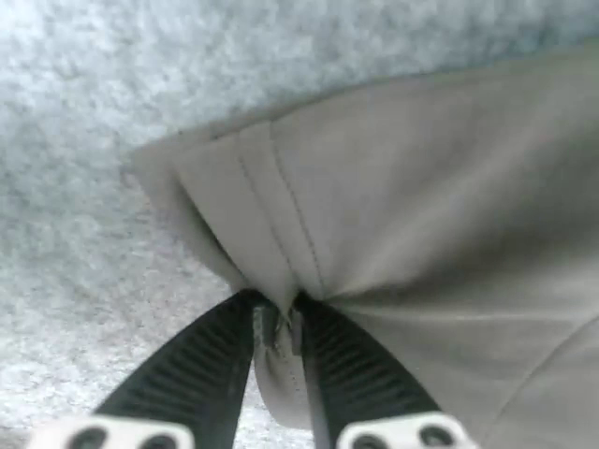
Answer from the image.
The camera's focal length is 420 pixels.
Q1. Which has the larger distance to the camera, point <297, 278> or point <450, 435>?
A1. point <297, 278>

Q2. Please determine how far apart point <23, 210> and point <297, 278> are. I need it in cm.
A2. 7.6

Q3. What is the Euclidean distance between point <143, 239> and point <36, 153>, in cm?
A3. 3.3

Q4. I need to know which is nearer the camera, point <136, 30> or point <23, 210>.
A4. point <136, 30>

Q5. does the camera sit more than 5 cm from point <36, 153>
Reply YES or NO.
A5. YES

